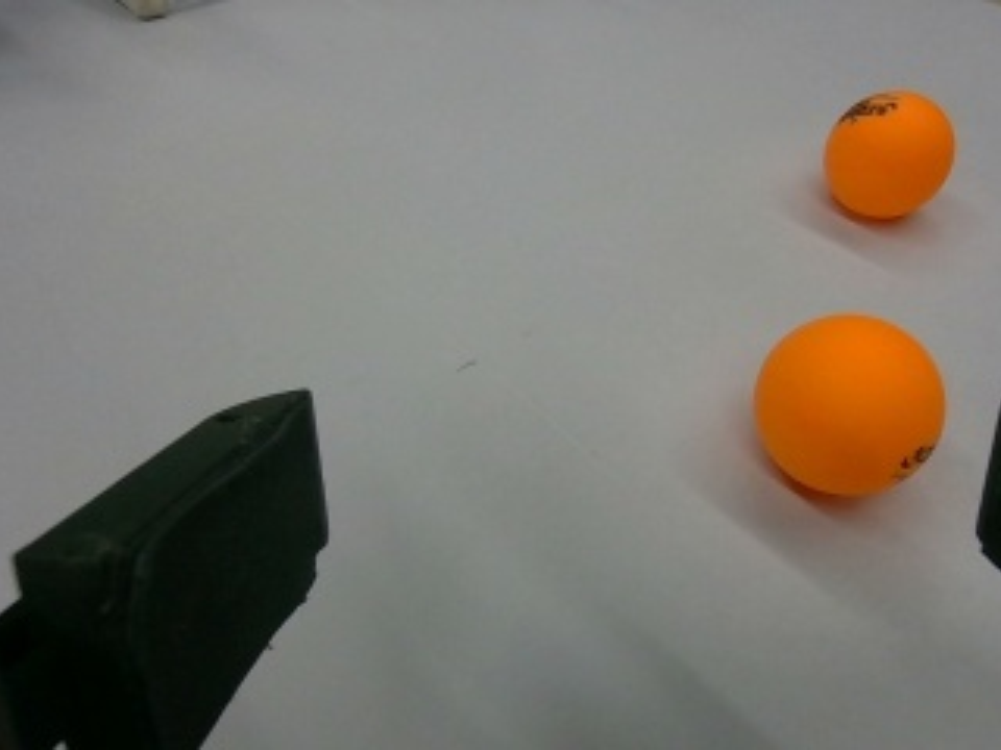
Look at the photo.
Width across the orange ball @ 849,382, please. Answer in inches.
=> 1.5
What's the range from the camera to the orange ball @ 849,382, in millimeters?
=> 137
